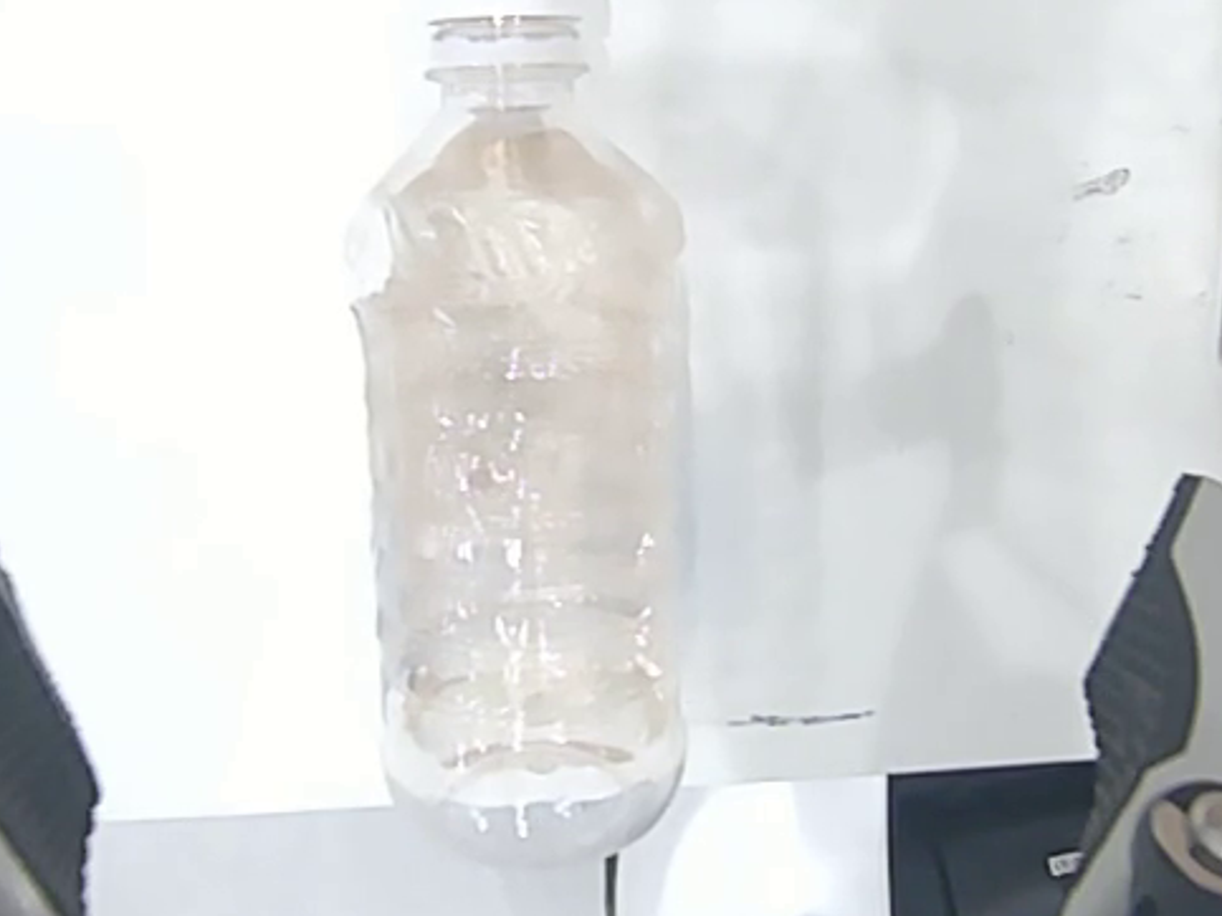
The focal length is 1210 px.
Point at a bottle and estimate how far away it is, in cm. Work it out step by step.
Position in the image: (517, 309)
Edges: (370, 408), (679, 408)
Apparent size = 679 - 370 = 309 px
Real size ~ 6.6 cm
Depth = focal length * real size / apparent size = 1210 * 6.6 / 309 = 25.8 cm
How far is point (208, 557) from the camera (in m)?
0.30
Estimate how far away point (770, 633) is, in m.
0.30
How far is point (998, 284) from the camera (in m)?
0.28
